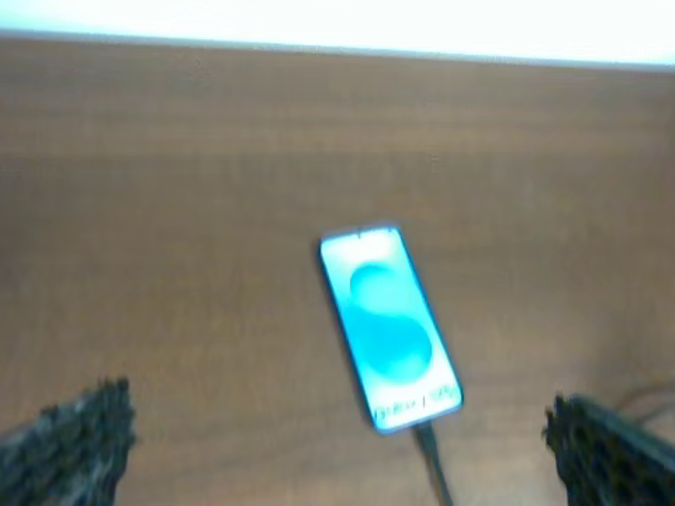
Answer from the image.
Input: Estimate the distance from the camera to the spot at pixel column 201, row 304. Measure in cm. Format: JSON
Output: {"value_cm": 35.7}
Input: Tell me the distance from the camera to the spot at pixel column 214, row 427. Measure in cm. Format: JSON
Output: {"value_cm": 31.8}
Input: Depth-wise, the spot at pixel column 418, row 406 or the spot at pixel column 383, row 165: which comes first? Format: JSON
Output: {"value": "spot at pixel column 418, row 406"}
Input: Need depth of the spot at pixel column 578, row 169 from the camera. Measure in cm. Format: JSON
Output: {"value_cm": 49.0}
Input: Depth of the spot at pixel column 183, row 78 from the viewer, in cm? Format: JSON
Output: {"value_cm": 45.6}
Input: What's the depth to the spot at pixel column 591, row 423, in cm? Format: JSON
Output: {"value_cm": 8.1}
